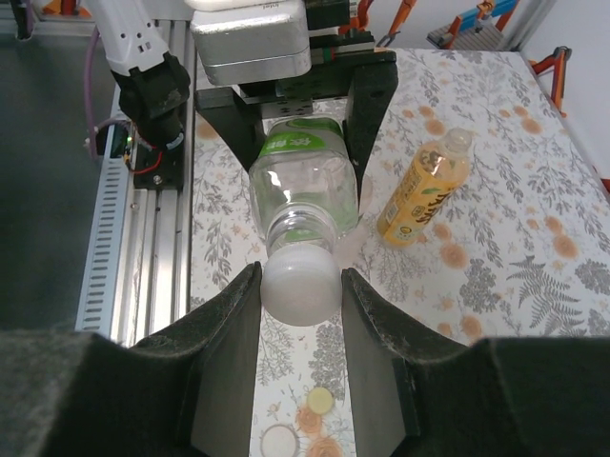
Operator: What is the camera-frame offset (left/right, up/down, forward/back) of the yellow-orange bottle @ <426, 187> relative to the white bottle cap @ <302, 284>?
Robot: 0.135 m to the right / 0.066 m up / 0.280 m forward.
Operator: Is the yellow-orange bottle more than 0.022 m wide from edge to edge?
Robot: Yep.
